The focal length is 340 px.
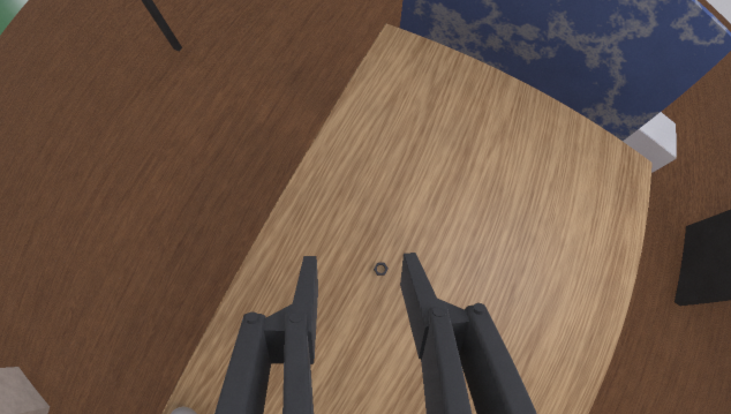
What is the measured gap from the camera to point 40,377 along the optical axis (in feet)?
3.67

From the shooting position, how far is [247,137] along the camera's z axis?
150.7 centimetres

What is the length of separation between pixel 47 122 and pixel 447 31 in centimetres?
242.9

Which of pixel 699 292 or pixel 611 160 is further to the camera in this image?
pixel 699 292

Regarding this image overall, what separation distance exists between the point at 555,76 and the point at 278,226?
0.62 metres

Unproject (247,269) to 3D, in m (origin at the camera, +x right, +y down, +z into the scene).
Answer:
(-0.156, 0.084, 0.435)

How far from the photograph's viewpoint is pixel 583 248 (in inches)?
17.86

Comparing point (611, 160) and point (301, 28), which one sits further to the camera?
point (301, 28)

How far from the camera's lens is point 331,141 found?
486 millimetres

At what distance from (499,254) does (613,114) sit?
47.2 centimetres

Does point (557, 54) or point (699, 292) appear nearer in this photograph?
point (557, 54)

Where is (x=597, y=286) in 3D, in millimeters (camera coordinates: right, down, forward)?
(358, 122, 439)

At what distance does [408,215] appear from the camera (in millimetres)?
461

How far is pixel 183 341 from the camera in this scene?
1.25 meters

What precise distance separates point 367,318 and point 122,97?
1.96m

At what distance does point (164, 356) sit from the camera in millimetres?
1229

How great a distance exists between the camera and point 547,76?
62.7cm
